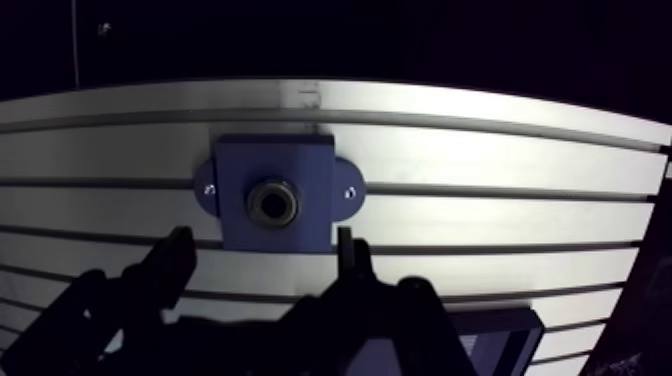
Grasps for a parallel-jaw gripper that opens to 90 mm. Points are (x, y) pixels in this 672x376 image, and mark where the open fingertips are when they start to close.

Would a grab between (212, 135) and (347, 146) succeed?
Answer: Yes

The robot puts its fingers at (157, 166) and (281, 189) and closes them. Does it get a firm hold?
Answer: No

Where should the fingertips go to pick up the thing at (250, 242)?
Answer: [[212, 187], [343, 192]]

